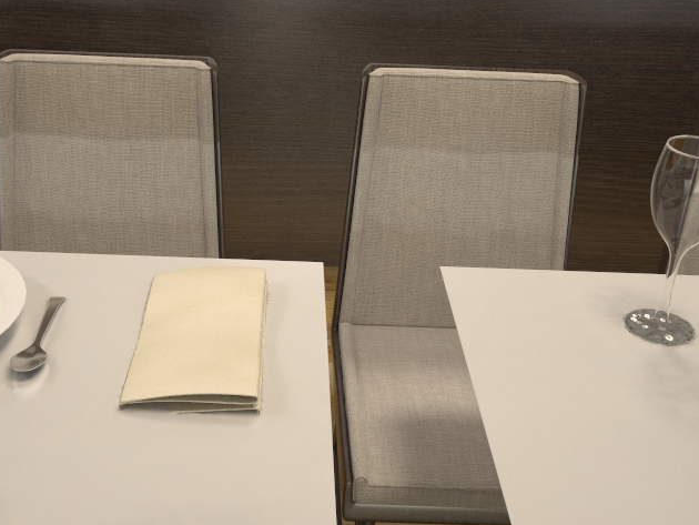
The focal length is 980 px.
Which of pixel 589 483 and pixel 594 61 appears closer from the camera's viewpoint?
pixel 589 483

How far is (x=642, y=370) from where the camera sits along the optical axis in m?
1.11

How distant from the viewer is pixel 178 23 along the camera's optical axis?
8.42 feet

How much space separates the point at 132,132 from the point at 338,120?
1.18 meters

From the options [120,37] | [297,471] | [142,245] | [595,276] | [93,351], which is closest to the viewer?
[297,471]

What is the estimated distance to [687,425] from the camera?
1026mm

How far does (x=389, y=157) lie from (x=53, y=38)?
4.36 feet

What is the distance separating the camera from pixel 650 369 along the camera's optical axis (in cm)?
112

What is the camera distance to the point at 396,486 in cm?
134

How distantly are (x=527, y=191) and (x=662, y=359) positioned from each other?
1.92 feet

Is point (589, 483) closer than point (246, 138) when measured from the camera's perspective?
Yes

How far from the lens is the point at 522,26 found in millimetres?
2617

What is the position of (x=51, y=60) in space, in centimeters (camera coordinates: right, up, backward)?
(-48, 32, -155)

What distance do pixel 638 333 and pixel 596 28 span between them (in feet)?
5.39

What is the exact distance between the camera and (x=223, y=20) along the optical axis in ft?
8.42

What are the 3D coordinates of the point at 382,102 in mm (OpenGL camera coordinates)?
(53, 260, -1602)

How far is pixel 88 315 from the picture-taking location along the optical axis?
3.72ft

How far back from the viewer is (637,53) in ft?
8.75

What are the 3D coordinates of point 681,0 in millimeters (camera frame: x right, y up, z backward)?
(865, 684, -2608)

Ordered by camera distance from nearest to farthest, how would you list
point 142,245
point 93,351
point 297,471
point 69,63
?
point 297,471 < point 93,351 < point 69,63 < point 142,245

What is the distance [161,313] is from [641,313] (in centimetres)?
58

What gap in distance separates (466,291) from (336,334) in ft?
1.74
